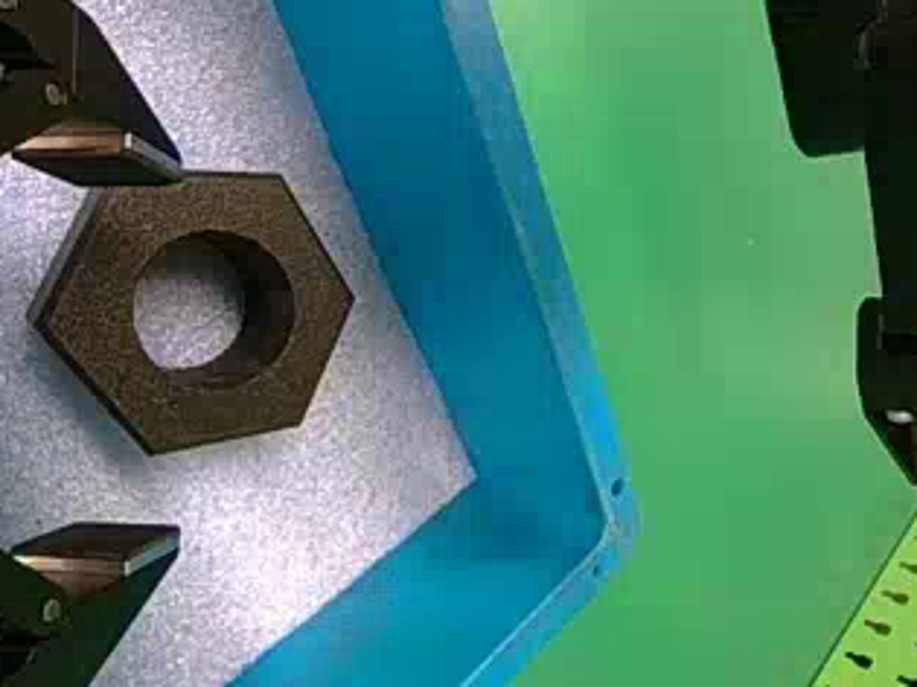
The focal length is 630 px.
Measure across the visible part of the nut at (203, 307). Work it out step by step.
Actual size ≈ 9.4 cm
Opposite edges: (46, 340), (343, 278)
Size in the image = √((343 - 46)² + (340 - 278)²) = 303 px
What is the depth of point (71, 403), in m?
0.214
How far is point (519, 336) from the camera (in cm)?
24.2
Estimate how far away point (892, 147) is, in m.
0.102
